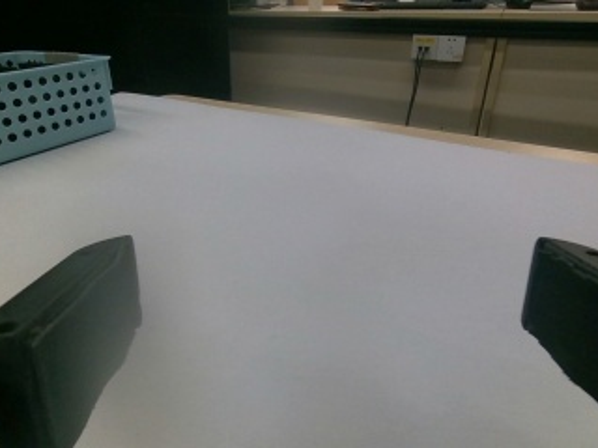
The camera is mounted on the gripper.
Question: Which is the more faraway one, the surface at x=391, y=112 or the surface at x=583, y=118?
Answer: The surface at x=391, y=112

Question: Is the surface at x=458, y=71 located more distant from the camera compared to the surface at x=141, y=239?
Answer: Yes

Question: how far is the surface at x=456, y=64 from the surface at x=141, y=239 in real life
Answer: Roughly 135 cm

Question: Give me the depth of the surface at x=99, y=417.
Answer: Roughly 16 cm

